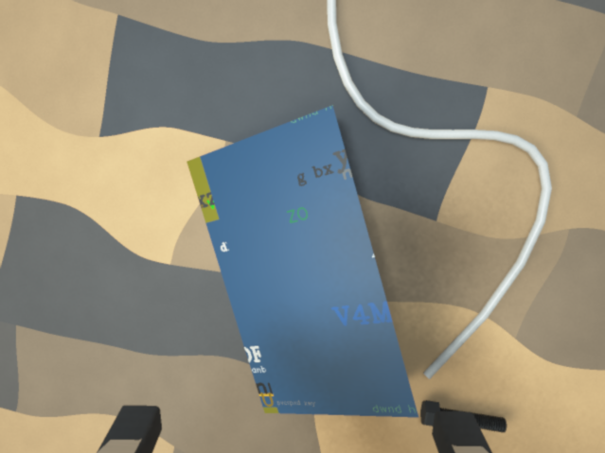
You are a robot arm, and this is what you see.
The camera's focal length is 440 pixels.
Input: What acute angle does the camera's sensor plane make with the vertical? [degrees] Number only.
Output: 82
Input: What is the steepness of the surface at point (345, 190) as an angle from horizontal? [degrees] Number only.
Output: 25
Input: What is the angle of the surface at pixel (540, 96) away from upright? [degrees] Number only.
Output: 90
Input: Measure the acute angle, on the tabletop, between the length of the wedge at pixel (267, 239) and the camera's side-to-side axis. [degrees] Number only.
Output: 74
